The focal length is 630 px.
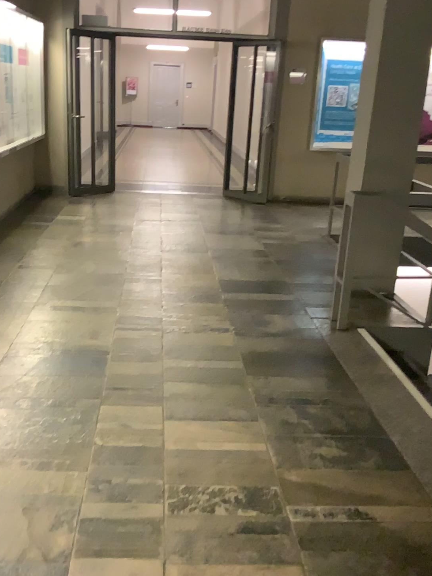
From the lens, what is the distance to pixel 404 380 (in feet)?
12.3

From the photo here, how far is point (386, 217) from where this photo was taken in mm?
4728

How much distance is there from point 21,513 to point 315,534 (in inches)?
41.2

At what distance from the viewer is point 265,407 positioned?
314 centimetres

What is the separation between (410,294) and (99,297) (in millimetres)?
2353

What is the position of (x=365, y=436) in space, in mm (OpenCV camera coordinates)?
(690, 687, 2933)

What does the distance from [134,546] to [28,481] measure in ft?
1.82

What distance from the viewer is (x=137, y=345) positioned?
3.77 m

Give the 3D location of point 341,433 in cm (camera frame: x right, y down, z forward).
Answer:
(58, 68, 295)

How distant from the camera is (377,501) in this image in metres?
2.45

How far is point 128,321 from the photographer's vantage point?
13.6 ft

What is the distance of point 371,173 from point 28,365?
284cm

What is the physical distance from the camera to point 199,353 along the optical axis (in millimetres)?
3709

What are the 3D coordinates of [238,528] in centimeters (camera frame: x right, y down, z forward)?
(8, 86, 225)

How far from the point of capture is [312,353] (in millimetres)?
3840

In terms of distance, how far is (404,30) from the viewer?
447 centimetres

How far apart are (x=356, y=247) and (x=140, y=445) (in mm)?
2648
